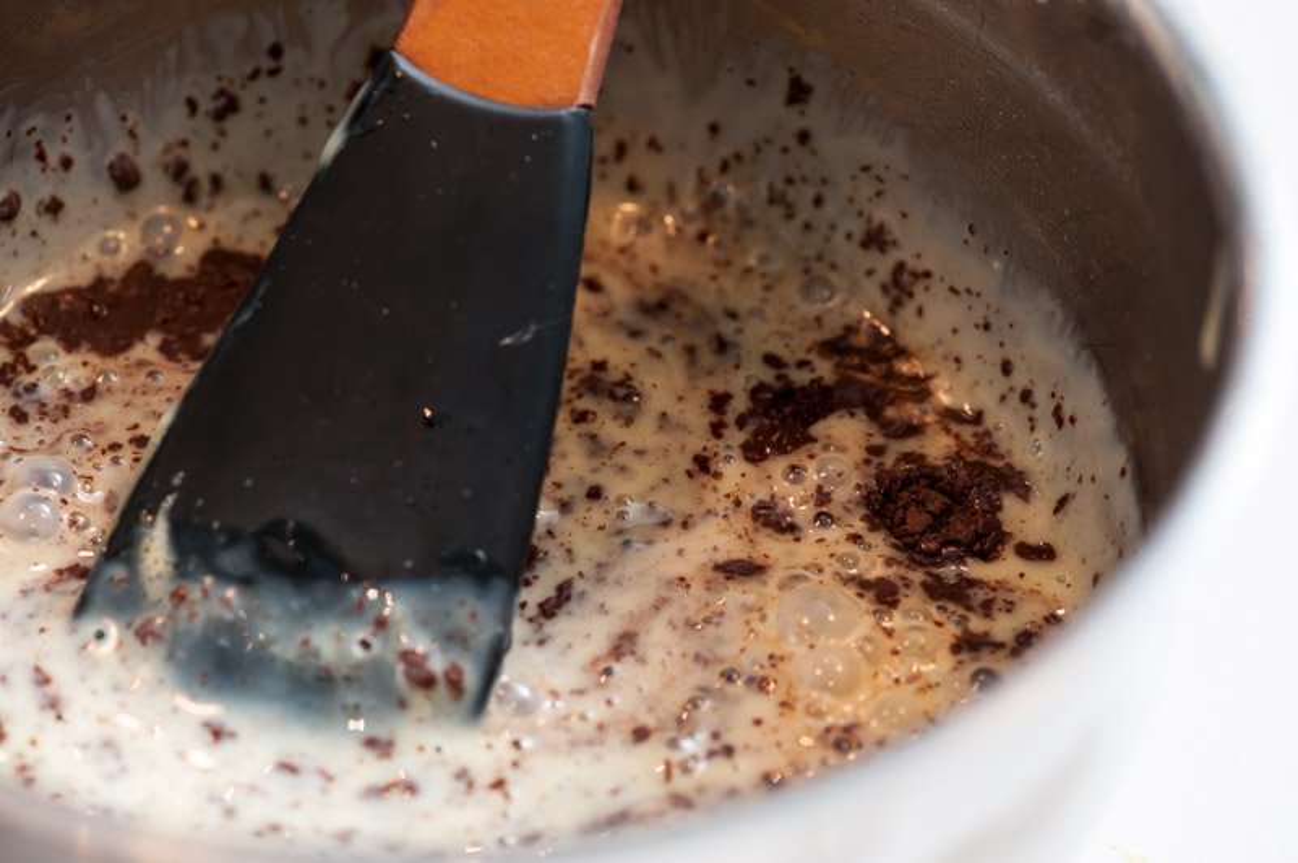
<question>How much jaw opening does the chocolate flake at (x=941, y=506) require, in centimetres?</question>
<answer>Maybe 1.6 centimetres.</answer>
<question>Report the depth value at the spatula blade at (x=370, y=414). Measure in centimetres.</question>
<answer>Around 29.1 centimetres.</answer>
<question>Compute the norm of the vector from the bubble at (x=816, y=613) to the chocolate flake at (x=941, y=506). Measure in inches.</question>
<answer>About 0.9 inches apart.</answer>
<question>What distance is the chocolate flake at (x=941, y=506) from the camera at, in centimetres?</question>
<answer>It's roughly 31.3 centimetres from the lens.</answer>
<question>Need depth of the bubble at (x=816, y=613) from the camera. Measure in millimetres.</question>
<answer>I'd say 301 millimetres.</answer>
